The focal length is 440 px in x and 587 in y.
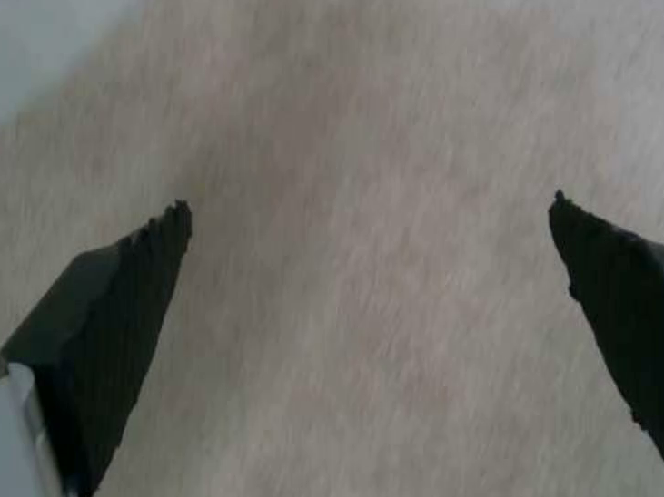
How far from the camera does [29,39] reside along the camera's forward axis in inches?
15.89

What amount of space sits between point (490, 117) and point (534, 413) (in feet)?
0.61

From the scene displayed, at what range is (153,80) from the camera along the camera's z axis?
1.285 feet

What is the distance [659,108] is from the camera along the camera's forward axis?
0.39 m

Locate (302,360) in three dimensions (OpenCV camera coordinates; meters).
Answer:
(-0.021, 0.059, 0.318)

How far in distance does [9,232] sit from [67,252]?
0.163 ft

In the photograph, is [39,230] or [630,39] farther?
[630,39]

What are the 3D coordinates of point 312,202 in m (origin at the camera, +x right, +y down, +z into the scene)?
(-0.016, -0.028, 0.357)

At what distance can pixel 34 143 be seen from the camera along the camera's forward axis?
371 millimetres

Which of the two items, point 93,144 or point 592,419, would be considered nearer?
point 592,419

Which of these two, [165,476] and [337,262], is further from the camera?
[337,262]

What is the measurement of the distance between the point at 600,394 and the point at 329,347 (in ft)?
0.63

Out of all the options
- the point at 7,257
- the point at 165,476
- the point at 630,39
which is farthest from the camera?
the point at 630,39

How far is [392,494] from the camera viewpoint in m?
0.29

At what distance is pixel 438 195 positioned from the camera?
1.179 feet

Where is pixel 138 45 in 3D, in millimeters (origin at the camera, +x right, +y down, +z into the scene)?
(-178, -141, 403)

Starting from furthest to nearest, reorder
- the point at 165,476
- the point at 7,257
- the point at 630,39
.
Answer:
the point at 630,39
the point at 7,257
the point at 165,476

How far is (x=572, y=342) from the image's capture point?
0.32 m

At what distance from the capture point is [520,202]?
35.8 centimetres

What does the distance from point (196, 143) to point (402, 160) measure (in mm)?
174

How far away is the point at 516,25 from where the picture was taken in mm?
416

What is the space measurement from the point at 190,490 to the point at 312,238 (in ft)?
0.51

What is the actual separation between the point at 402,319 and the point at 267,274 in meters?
0.10
